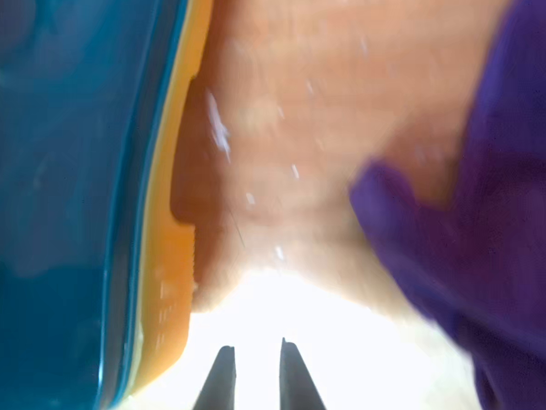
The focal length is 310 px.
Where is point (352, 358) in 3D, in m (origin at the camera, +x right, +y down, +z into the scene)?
(0.035, 0.063, 0.140)

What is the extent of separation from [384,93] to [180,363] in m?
0.163

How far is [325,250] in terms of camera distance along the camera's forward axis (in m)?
0.139

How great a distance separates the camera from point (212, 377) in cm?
8.0

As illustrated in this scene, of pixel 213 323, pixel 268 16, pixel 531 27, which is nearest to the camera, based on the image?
pixel 531 27

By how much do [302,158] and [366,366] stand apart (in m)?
0.089

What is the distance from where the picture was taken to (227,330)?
15.9 cm

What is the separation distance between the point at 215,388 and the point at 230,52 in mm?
127

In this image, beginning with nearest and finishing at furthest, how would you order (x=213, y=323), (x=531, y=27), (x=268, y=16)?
(x=531, y=27) → (x=268, y=16) → (x=213, y=323)

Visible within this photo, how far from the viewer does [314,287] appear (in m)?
0.142

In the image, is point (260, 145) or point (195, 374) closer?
point (260, 145)

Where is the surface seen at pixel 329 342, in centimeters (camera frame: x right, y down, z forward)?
(2.5, 5.7, 14.3)

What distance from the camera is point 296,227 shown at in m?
0.142

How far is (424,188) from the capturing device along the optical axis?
4.86 inches

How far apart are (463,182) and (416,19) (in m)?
0.061

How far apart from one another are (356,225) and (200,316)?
3.63 inches

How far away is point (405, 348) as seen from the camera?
0.133 metres

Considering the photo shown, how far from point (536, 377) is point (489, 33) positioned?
0.104m

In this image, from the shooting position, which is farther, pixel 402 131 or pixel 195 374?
pixel 195 374

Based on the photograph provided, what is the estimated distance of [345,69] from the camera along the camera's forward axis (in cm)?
12.8

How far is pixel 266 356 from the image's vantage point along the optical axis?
15.3 centimetres

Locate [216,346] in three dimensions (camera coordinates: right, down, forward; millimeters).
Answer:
(-30, 68, 162)

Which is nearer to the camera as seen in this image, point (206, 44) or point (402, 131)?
point (402, 131)
